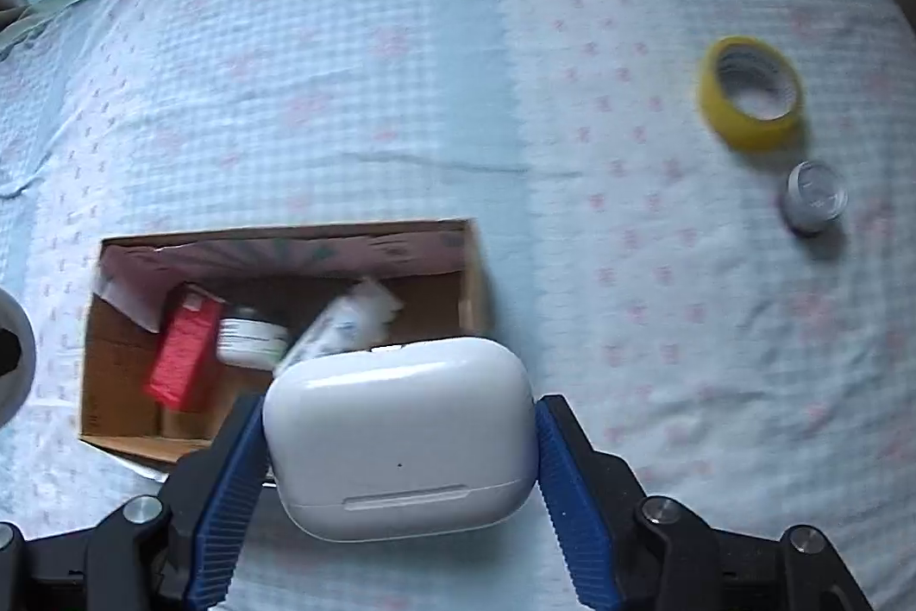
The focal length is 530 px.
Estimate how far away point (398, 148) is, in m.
0.446
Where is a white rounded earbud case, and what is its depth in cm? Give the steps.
Pixel: (404, 439)
Edges: (270, 460), (533, 423)
Span in pixels = √((533 - 270)² + (460 - 423)²) = 266 px
Physical span ≈ 5.4 cm
Depth = focal length · physical span / span in pixels = 530 · 5.4 / 266 = 10.8 cm
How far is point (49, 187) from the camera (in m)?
0.570
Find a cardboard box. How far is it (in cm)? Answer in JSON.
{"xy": [428, 264], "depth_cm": 38.5}
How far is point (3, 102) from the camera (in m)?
0.674
